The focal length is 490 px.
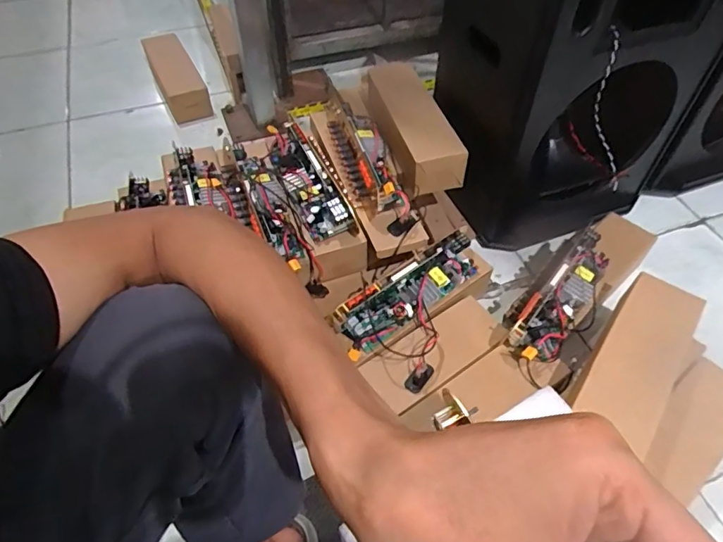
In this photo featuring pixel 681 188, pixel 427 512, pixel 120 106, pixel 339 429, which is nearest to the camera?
pixel 427 512

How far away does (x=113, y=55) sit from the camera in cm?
126.7

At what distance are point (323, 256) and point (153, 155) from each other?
63.6 centimetres

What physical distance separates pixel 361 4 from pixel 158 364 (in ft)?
4.66

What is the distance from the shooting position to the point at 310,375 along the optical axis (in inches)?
8.37

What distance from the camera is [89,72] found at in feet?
4.11

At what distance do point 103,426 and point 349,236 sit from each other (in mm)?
527

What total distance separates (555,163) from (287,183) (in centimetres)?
48.4

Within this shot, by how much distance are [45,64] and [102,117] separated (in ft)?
1.07

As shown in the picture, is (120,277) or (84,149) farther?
(84,149)

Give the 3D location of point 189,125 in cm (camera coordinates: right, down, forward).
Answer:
(-40.5, -34.2, 114.5)

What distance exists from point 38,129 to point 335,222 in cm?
87.2

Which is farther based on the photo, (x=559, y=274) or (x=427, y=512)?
(x=559, y=274)

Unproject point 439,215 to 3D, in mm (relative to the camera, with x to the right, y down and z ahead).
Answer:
(150, -108, 940)

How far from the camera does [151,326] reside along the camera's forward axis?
25.3 cm

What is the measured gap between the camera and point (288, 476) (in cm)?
42.4

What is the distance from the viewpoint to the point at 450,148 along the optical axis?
31.25 inches

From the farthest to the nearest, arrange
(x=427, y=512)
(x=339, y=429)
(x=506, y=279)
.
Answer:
(x=506, y=279) > (x=339, y=429) > (x=427, y=512)

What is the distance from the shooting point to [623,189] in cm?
94.2

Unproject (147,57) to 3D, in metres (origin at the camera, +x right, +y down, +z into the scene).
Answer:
(-0.576, -0.576, 1.310)

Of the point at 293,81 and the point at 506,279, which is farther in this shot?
the point at 293,81

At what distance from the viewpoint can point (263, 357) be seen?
0.23 metres

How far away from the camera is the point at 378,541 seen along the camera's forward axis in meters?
0.15
